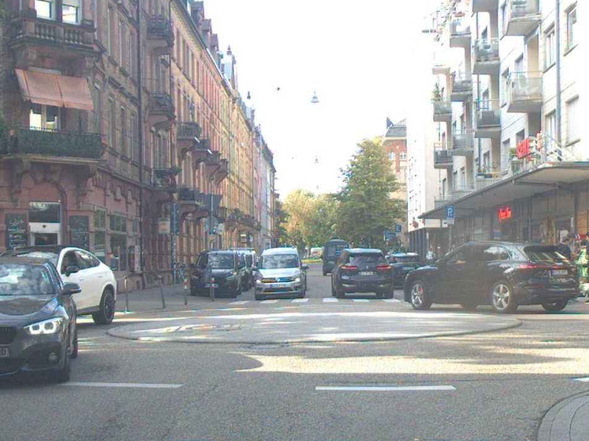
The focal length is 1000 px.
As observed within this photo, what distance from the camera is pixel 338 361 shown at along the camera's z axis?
13.2 m

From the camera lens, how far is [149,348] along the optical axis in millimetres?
15664

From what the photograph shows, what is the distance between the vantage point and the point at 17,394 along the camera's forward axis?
10.7 m

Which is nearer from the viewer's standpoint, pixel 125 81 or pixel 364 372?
pixel 364 372

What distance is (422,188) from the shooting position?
3130 inches

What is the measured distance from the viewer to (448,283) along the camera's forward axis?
78.7ft

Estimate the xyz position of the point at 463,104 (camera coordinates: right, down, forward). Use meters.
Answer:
(8.94, -5.85, 52.54)

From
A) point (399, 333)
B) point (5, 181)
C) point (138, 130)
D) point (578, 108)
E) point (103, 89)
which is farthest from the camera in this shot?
point (138, 130)

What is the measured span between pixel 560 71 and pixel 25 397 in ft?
82.0

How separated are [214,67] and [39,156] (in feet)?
149

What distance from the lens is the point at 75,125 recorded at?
3504 cm

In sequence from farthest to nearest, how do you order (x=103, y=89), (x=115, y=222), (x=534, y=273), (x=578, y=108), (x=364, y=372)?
(x=115, y=222) → (x=103, y=89) → (x=578, y=108) → (x=534, y=273) → (x=364, y=372)

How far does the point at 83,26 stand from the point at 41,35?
5.62ft

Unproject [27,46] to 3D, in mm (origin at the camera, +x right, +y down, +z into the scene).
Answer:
(-8475, -5304, 32717)

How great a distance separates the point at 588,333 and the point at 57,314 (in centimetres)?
885

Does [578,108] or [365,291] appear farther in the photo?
[365,291]

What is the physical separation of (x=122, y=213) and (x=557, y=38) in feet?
61.8

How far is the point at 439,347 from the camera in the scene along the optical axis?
14415 mm

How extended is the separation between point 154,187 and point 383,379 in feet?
121

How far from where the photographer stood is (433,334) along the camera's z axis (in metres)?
16.1

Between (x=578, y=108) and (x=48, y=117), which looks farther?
(x=48, y=117)

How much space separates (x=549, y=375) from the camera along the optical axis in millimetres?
11438

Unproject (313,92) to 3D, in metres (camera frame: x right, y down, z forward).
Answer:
(0.89, -5.71, 47.11)
